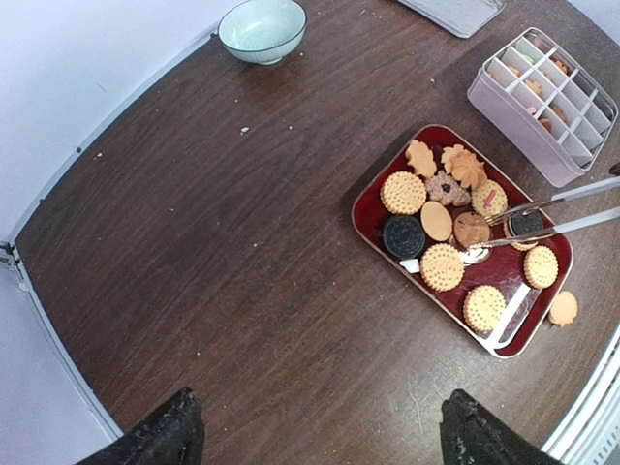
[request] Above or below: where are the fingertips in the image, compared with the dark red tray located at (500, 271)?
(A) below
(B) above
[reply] (A)
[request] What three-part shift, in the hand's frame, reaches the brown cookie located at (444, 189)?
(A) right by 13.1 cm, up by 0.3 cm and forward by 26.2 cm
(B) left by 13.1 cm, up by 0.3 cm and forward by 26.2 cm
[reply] (A)
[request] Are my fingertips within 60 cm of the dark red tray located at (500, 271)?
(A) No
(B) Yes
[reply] (B)
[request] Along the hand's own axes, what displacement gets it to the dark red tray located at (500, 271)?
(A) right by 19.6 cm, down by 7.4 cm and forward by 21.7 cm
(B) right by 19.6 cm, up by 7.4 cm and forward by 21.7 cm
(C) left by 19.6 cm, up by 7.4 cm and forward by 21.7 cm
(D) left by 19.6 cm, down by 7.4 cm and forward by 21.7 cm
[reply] (A)
